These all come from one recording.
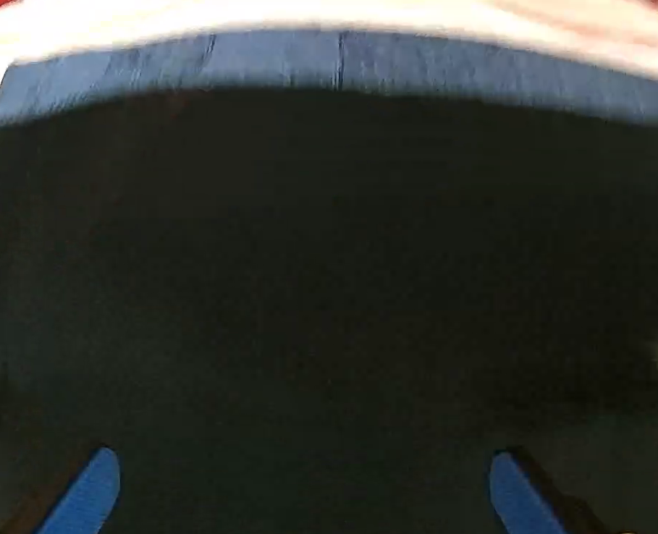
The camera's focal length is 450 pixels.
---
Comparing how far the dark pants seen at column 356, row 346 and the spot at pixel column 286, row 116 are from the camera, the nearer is the dark pants seen at column 356, row 346.
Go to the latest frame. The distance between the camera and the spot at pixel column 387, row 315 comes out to 0.15 meters.
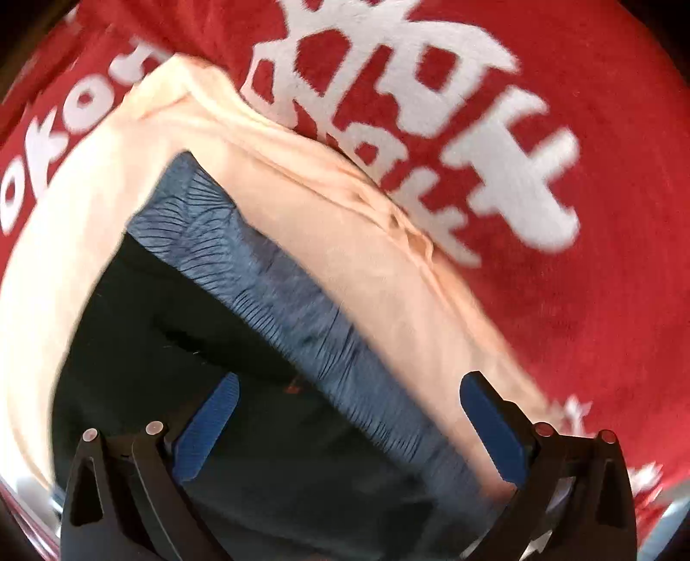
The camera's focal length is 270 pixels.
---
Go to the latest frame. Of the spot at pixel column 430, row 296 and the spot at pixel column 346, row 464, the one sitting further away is the spot at pixel column 430, row 296.
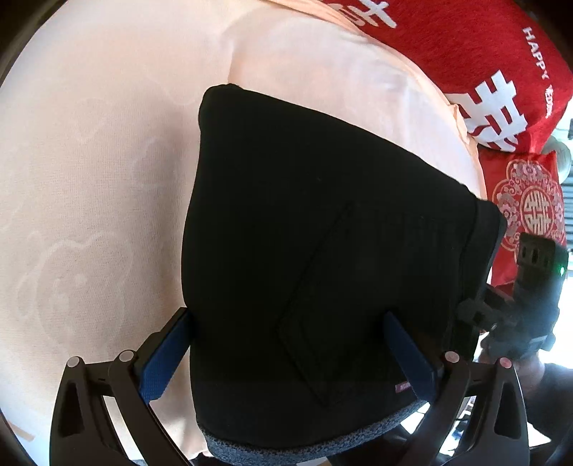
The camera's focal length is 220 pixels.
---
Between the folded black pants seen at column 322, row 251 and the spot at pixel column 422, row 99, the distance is 0.37 meters.
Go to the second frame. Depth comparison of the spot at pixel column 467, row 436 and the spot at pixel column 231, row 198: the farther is the spot at pixel column 467, row 436.
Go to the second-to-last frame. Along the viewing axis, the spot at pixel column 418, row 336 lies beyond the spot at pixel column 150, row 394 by 0.07 meters.
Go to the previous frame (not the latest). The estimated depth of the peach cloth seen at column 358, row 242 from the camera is 0.19 meters.
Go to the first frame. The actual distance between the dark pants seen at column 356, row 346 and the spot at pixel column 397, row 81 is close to 0.12 meters.
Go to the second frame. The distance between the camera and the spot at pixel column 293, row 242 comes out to 0.18 meters.
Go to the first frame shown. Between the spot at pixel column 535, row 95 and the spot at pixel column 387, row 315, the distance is 0.13 meters.
